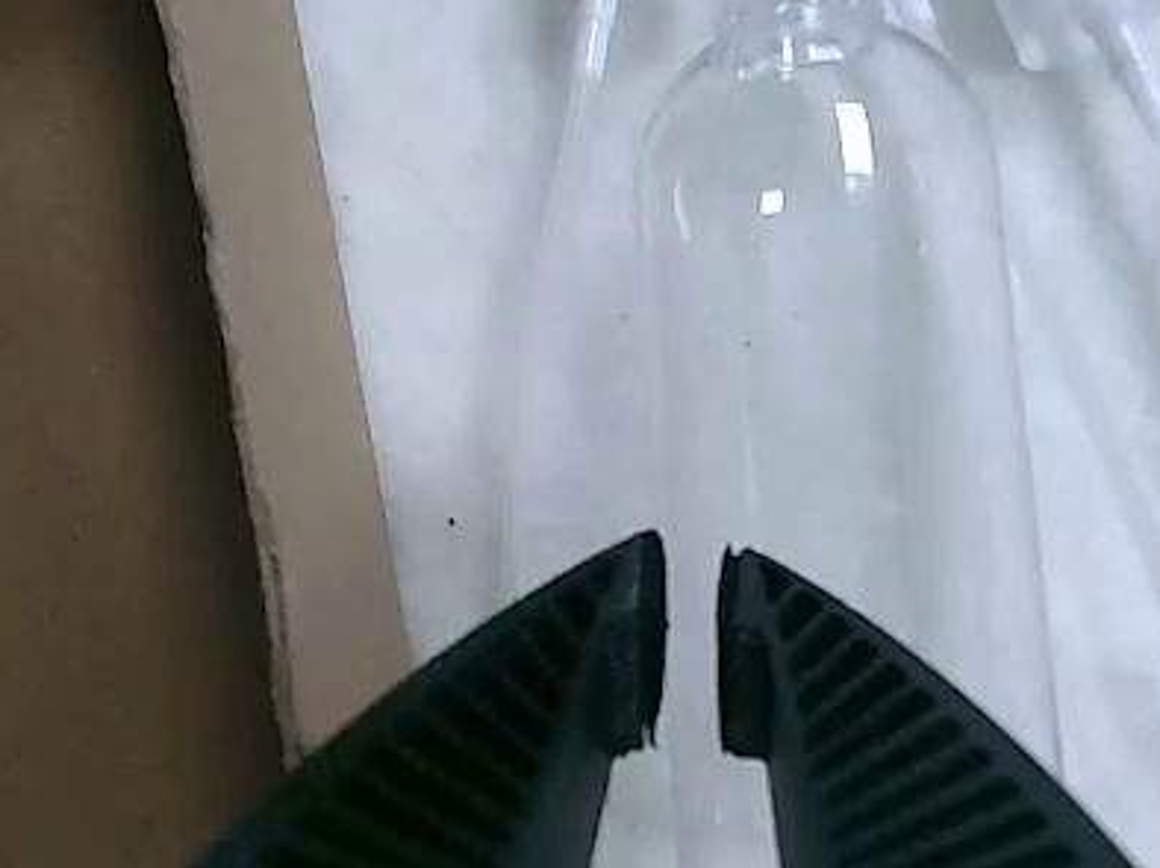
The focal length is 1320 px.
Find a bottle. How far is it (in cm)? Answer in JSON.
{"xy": [817, 183], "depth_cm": 17.9}
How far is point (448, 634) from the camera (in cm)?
17.6
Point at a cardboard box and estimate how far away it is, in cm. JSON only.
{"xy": [42, 622], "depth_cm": 18.0}
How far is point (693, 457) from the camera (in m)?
0.177
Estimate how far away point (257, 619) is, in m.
0.178
